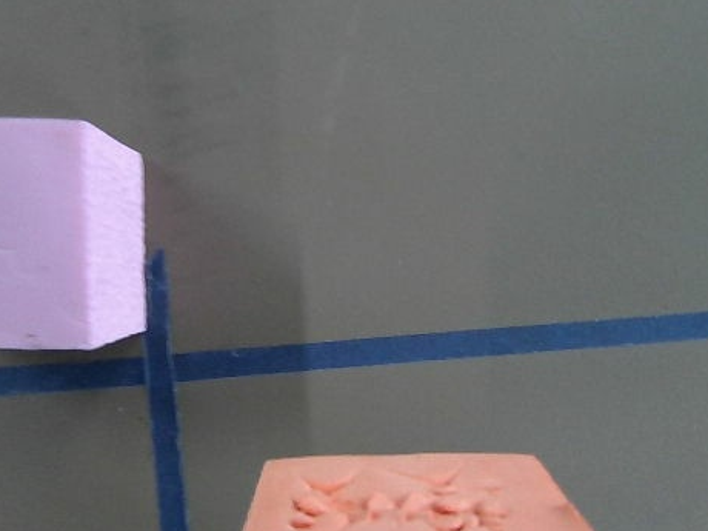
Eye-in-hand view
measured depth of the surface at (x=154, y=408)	9.8 inches
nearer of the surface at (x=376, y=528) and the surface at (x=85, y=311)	The surface at (x=376, y=528)
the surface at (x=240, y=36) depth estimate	9.9 inches
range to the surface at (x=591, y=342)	10.2 inches
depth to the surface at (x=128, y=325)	8.9 inches
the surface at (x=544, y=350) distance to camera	10.2 inches
